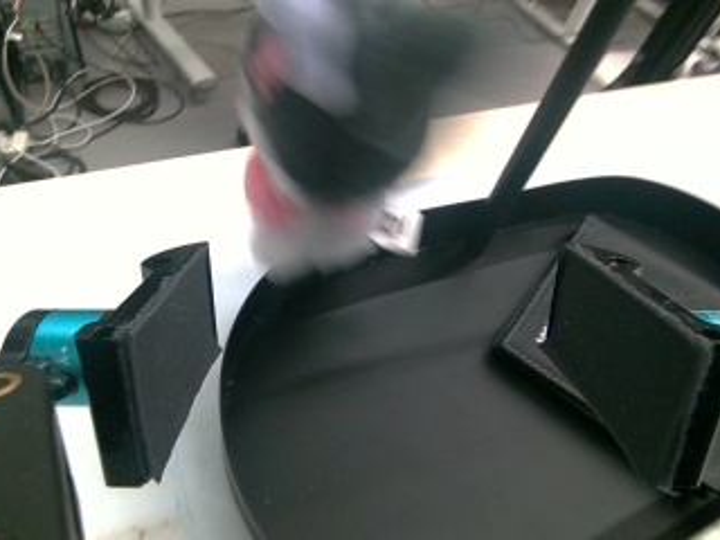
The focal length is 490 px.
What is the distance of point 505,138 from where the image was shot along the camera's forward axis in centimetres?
35.0

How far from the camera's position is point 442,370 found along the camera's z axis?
0.705ft

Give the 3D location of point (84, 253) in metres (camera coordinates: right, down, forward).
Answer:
(-0.127, -0.008, 0.219)

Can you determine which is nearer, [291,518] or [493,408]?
[291,518]

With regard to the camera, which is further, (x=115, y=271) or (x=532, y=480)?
(x=115, y=271)

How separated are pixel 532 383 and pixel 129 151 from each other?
1211mm

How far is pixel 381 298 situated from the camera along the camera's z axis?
23.1 centimetres

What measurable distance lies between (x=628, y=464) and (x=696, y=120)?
339 millimetres

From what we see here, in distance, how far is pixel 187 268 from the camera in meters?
0.088

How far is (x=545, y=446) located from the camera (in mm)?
202

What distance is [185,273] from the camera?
0.087 m

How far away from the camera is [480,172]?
318mm

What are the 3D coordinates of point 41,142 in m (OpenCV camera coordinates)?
(-0.766, -0.306, 1.136)

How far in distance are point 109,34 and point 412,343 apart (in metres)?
1.681

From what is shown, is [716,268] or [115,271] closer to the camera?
[115,271]

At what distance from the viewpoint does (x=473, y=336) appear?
0.751ft

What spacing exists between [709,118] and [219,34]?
1553 millimetres

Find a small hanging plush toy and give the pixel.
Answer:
[336, 122]
